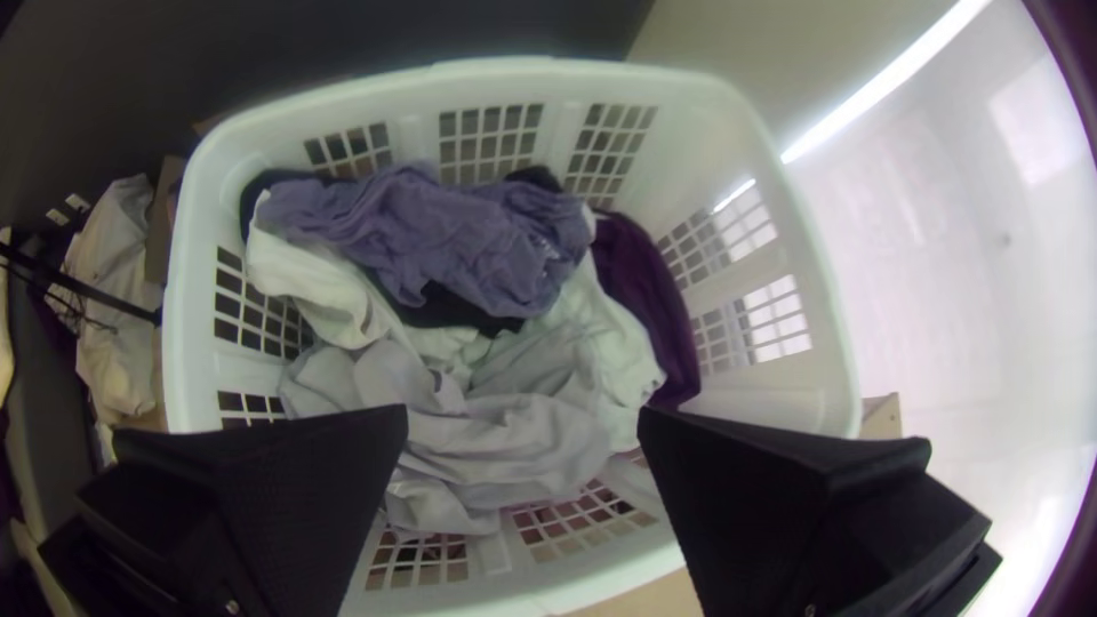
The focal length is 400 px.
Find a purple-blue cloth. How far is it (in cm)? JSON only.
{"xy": [445, 234], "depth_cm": 35.9}
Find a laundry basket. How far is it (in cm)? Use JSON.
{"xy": [753, 149], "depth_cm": 34.7}
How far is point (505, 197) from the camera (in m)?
0.425
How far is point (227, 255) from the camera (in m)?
0.262
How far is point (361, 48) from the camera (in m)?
0.707
